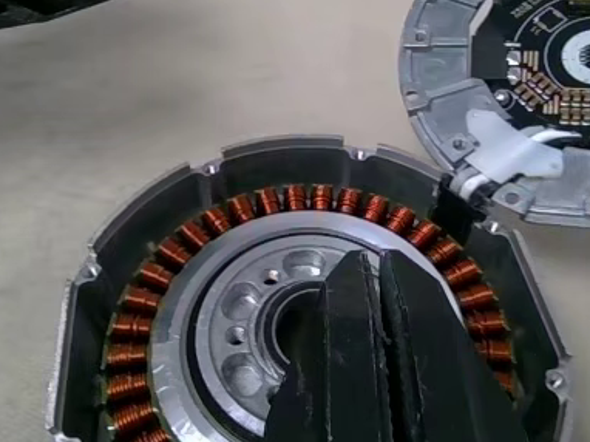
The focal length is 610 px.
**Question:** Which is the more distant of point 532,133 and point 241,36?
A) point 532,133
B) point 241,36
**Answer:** B

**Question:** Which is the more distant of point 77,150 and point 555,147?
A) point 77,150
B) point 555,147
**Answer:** A

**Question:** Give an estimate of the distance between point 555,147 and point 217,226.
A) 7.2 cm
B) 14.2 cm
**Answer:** A

